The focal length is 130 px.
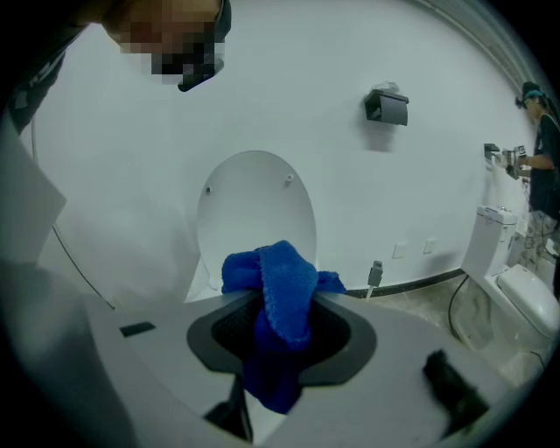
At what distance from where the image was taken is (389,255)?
60.3cm

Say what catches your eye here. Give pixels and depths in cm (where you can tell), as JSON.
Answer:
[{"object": "cloth", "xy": [283, 271], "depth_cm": 8.8}, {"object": "lid", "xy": [255, 206], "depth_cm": 34.8}, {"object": "paper holder", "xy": [387, 107]}]

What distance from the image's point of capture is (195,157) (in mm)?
600

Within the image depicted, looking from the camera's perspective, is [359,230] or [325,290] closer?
[325,290]

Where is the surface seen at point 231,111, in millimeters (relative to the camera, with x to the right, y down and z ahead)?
(-241, -530, 498)

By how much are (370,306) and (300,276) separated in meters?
0.049

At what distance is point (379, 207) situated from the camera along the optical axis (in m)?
0.539

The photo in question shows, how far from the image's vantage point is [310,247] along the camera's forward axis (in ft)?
1.002

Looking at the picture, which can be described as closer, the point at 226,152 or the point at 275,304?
the point at 275,304

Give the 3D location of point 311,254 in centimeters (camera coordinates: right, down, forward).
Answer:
(6.9, 7.5, 30.8)

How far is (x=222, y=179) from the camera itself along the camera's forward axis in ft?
1.163

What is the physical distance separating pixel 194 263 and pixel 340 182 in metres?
0.999

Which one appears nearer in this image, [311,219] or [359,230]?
[311,219]

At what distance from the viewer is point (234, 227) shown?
370mm

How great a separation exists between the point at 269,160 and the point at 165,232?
69.7 centimetres

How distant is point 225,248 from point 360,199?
1.907 ft

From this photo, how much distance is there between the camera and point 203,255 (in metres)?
0.394

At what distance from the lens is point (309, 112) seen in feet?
1.513
